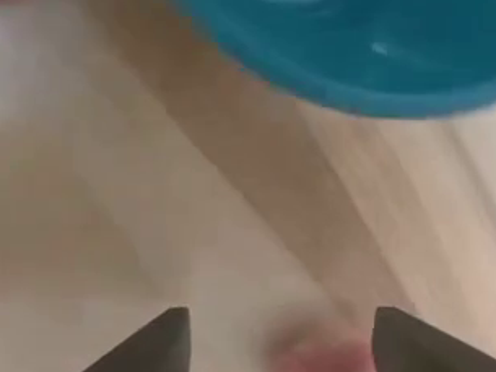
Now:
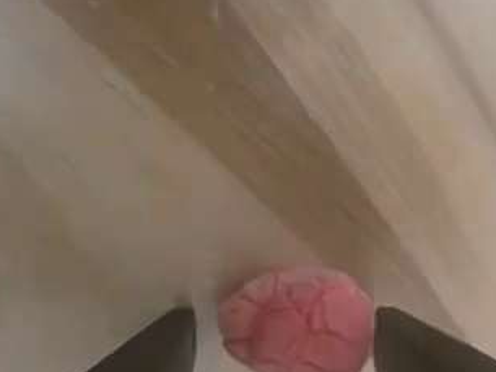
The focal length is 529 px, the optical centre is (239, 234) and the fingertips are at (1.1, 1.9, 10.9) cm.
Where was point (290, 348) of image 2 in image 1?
out of view
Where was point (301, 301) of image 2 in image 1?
[344, 366]
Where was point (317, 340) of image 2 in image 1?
out of view
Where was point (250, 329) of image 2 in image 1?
out of view
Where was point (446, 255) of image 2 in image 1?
[450, 324]
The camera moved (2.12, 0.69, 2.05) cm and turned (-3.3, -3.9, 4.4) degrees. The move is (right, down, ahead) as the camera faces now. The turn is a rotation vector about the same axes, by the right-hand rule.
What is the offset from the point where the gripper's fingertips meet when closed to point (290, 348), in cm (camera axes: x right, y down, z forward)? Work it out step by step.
Same point in image 1: out of view, so can't triangulate
Depth by eye ≈ 9.5 cm
Right of the camera = (x - centre x) × depth / focal length = (290 - 239) × 9.5 / 529 = 0.9 cm
Down from the camera = (y - centre y) × depth / focal length = (348 - 234) × 9.5 / 529 = 2.0 cm
From the fingertips = (right, down, depth) - fingertips = (0.9, 2.0, 9.5) - (1.1, 1.9, 10.9) = (-0.2, 0.1, -1.4) cm
Would the fingertips close on that exact spot? yes
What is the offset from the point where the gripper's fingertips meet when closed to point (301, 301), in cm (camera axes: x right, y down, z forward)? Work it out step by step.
Same point in image 1: (344, 366)
Lens distortion: small
With the camera's turn undone = (344, 366) rotated by (3.3, 3.9, -4.4) degrees = (389, 326)
Parallax in x = 389 - 301 = 88 px
Pixels from centre = 389 - 239 = 150 px
Depth = (focal length × move right - pixels from centre × move ahead) / parallax = (529 × 2.12 - 150 × 2.05) / 88 = (1121.48 - 307.5) / 88 = 813.98 / 88 = 9.2 cm
Right of the camera = (x - centre x) × depth / focal length = (301 - 239) × 9.2 / 529 = 1.1 cm
Down from the camera = (y - centre y) × depth / focal length = (301 - 234) × 9.2 / 529 = 1.2 cm
From the fingertips = (right, down, depth) - fingertips = (1.1, 1.2, 9.2) - (1.1, 1.9, 10.9) = (0.0, -0.7, -1.7) cm
Would the fingertips close on that exact spot? maybe
